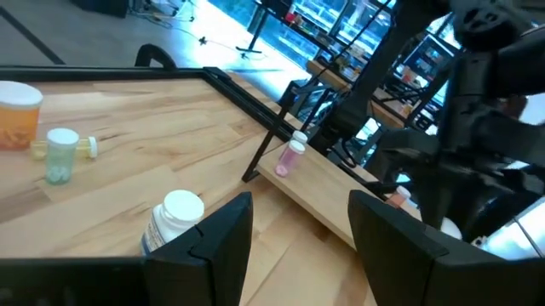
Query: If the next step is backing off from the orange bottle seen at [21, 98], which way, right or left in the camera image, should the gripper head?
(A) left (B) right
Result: (B) right
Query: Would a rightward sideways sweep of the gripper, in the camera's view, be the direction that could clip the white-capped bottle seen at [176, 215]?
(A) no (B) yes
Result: (A) no
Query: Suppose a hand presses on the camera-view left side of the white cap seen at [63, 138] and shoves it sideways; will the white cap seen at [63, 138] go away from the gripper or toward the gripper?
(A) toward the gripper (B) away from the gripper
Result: (A) toward the gripper
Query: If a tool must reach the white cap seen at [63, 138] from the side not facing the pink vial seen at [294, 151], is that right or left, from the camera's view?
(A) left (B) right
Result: (A) left
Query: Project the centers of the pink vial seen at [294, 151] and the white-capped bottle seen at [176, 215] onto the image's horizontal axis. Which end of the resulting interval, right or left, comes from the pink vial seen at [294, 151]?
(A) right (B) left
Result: (A) right
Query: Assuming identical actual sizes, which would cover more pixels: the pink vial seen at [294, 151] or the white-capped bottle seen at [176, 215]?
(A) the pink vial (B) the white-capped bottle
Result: (B) the white-capped bottle
